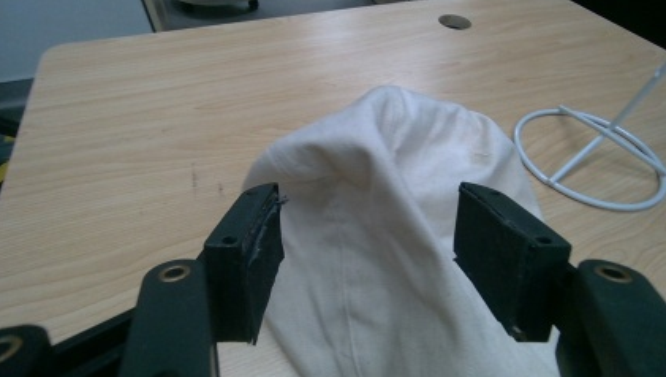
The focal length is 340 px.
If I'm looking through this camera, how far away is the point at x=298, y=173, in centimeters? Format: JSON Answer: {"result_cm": 18.7}
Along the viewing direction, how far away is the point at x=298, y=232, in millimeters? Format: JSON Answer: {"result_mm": 213}
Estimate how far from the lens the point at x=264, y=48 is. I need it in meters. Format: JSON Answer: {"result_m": 0.441}
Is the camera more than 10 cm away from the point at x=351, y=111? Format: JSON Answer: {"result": true}
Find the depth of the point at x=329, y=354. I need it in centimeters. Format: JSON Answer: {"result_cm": 19.4}
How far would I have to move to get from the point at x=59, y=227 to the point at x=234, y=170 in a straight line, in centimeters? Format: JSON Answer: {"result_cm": 13.8}
